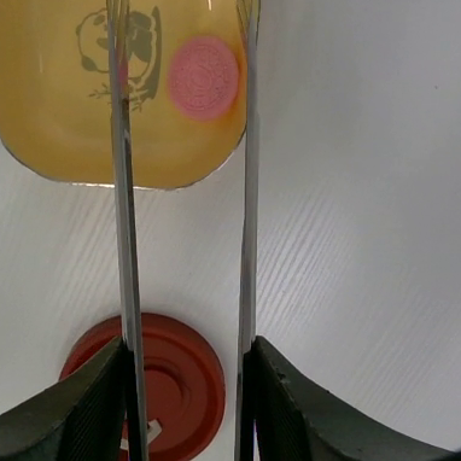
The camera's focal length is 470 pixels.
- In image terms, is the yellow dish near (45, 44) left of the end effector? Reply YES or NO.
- YES
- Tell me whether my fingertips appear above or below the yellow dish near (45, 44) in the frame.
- below
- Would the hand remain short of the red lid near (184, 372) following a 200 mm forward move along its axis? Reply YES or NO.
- NO
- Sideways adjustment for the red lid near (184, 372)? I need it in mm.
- left: 6 mm
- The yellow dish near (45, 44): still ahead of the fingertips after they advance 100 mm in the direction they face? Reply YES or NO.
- YES
